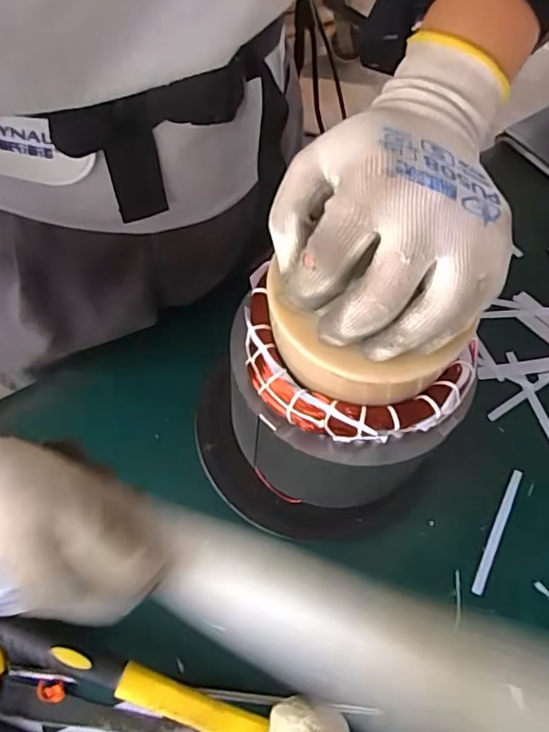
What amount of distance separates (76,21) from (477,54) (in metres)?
0.178

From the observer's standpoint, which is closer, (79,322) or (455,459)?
(79,322)

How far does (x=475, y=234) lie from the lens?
0.231 m

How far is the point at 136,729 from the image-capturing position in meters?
0.362

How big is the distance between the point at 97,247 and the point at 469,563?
0.371 meters

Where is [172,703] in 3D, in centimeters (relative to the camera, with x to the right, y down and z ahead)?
(-6.4, 21.2, 34.4)

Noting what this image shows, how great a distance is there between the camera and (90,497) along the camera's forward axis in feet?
0.799

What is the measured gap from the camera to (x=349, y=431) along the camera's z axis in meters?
0.299

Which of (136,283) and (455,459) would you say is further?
(455,459)

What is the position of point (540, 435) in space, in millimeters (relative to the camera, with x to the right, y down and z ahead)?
(238, 62, 487)

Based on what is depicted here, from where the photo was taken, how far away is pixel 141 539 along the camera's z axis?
0.815 ft

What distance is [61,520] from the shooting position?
0.761 feet

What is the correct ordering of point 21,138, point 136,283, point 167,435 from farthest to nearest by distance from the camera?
point 167,435
point 136,283
point 21,138

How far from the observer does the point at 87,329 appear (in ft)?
1.430

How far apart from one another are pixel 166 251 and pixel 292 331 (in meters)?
0.154

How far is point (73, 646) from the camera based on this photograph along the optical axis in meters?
0.347

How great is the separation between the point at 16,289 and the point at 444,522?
0.378 metres

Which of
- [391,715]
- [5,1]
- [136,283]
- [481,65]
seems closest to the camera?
[5,1]

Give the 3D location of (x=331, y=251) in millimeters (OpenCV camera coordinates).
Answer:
(24, -48, 227)

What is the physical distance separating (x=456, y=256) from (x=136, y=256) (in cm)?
23.5

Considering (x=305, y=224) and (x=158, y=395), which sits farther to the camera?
(x=158, y=395)

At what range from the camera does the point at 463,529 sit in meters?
0.446

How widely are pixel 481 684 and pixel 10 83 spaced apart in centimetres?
30.3
